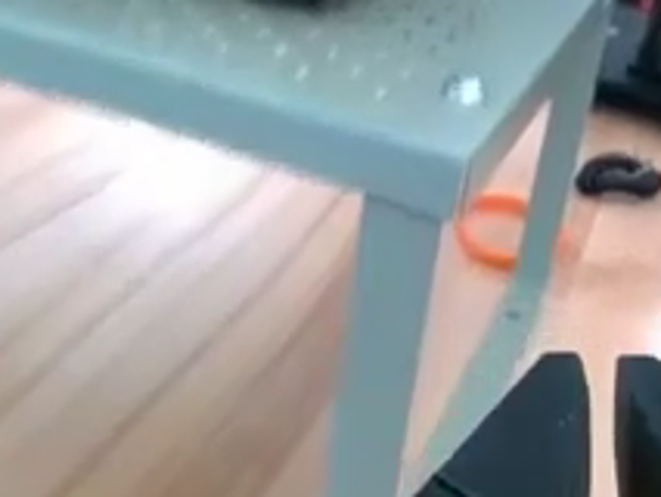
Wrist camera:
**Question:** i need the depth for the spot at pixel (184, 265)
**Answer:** Around 423 millimeters

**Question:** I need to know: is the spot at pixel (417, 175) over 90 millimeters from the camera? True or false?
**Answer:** True

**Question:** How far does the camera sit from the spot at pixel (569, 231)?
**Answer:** Around 492 millimeters

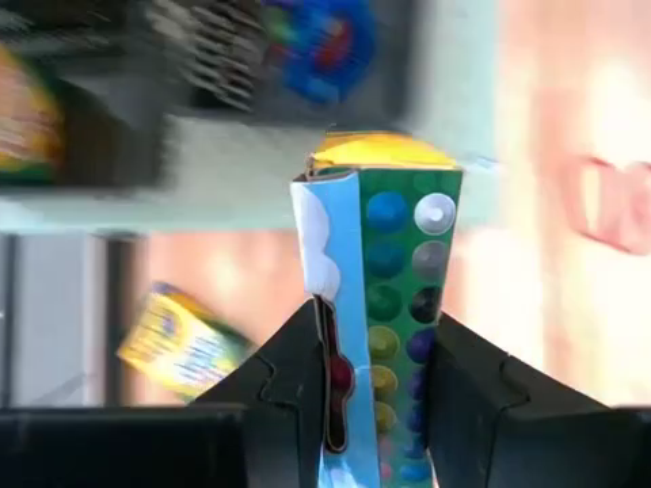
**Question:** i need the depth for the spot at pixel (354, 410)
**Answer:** Around 79 millimeters

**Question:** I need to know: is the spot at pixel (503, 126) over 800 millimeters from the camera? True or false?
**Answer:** False

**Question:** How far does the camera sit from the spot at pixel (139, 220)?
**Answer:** Around 266 millimeters

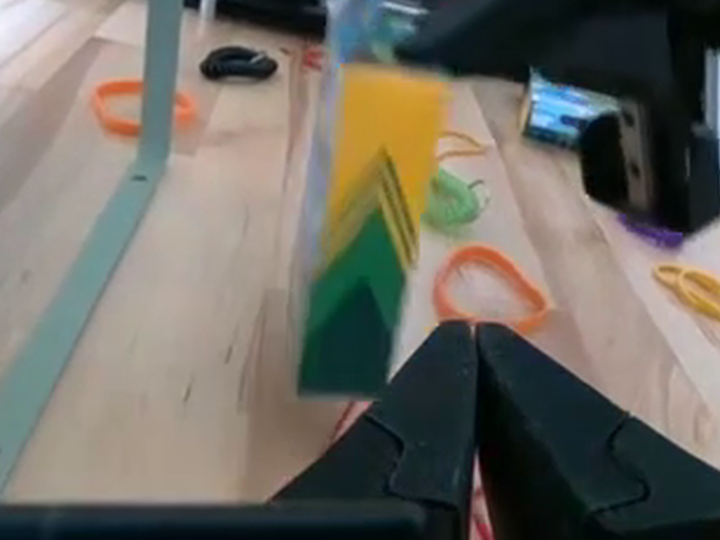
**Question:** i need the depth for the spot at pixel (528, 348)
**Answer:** Around 94 millimeters

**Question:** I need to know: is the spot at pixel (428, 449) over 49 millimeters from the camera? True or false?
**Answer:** True

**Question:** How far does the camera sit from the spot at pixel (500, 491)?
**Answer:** Around 85 millimeters

